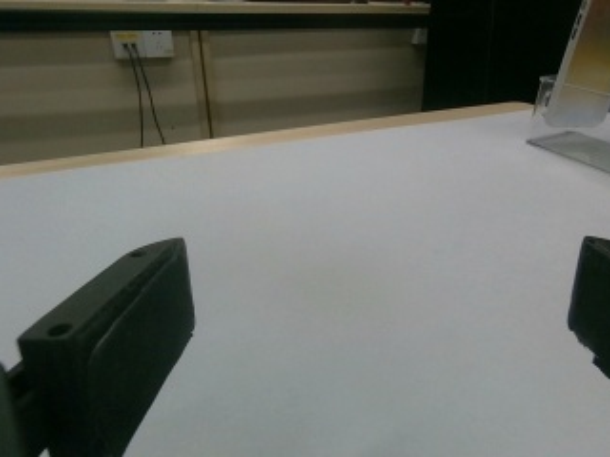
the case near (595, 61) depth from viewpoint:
40.2 cm.
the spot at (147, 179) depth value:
35.6 cm.
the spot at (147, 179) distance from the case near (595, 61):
45.5 cm.
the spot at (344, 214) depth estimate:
30.9 cm.
